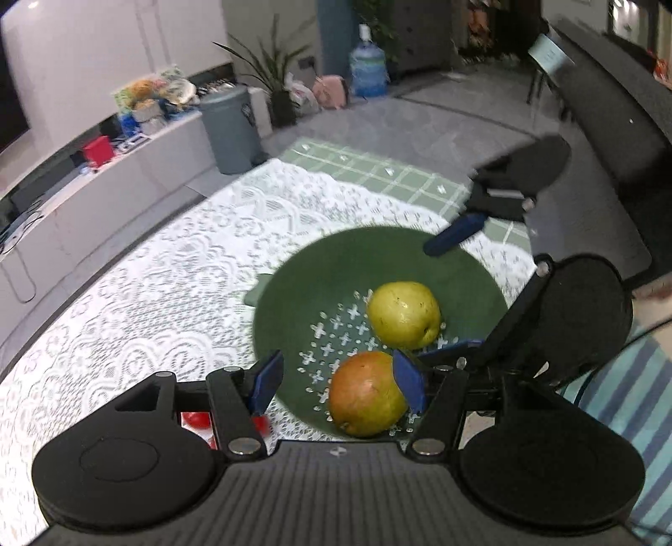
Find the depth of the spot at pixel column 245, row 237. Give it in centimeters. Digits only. 42.8
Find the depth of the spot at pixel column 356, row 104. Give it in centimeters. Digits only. 196.1
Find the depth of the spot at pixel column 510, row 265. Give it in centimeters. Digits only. 34.7
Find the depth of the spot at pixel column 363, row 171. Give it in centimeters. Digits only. 51.3
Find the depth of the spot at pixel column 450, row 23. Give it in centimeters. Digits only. 231.4
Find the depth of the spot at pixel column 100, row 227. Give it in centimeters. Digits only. 114.8
